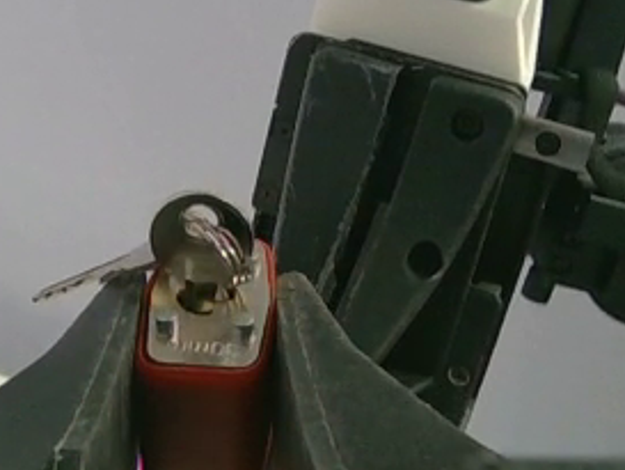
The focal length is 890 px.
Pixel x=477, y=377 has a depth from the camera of 23.9cm.
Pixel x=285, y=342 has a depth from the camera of 11.2cm.
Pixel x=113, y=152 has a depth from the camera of 61.9cm.
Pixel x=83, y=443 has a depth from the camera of 8.0cm.
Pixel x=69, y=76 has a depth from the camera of 59.4cm.
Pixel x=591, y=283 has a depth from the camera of 29.5cm.
